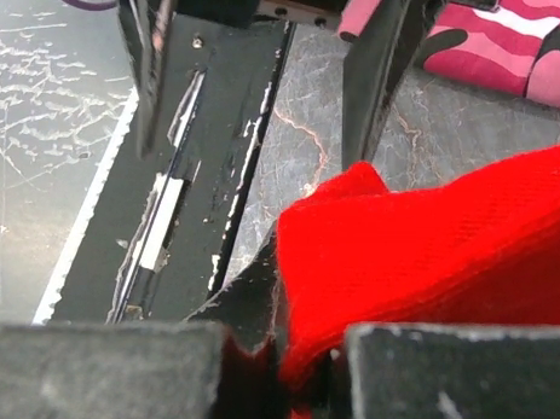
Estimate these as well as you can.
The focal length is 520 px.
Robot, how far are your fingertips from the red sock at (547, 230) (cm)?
Approx. 8.8 cm.
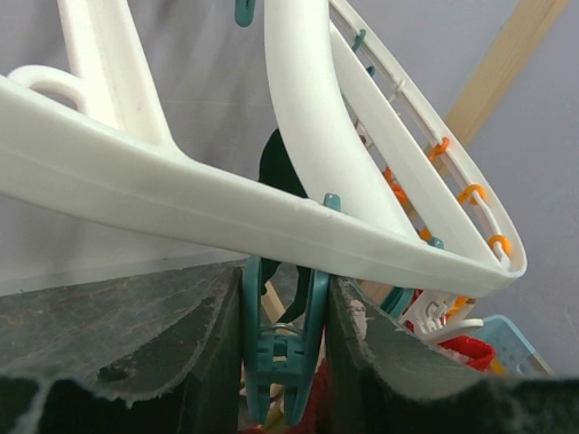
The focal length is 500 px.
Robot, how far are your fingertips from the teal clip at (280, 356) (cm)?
Approx. 2.5 cm.
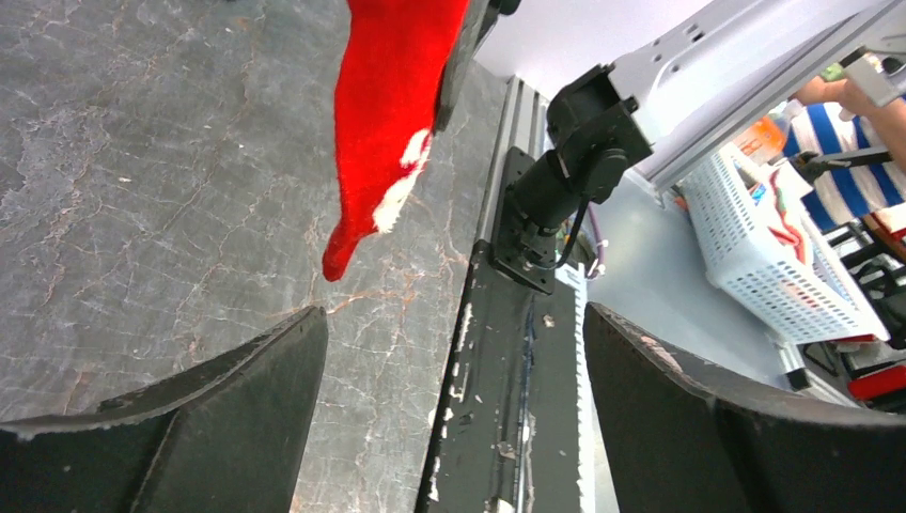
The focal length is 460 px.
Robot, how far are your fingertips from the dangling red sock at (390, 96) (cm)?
Approx. 6.9 cm.
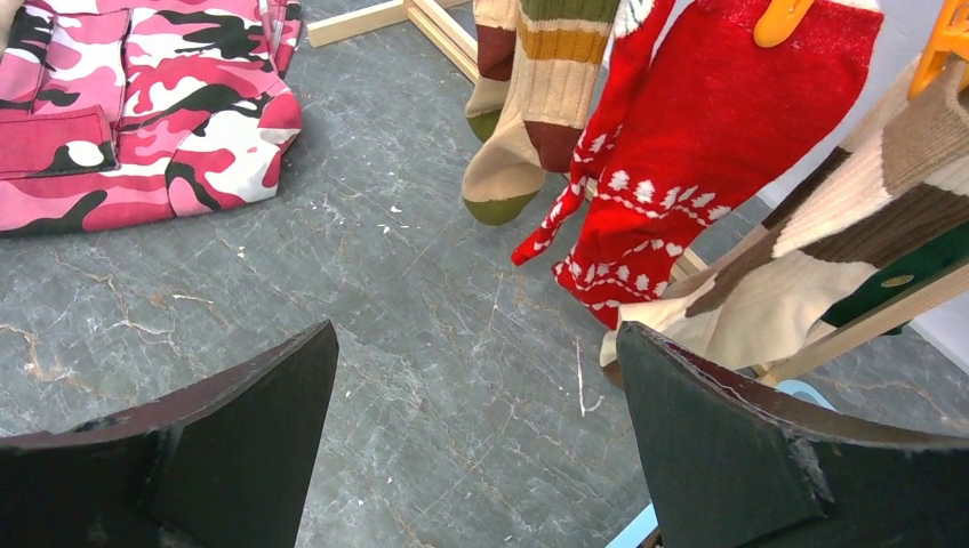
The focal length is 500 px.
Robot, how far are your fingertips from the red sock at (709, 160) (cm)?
Approx. 14.7 cm.
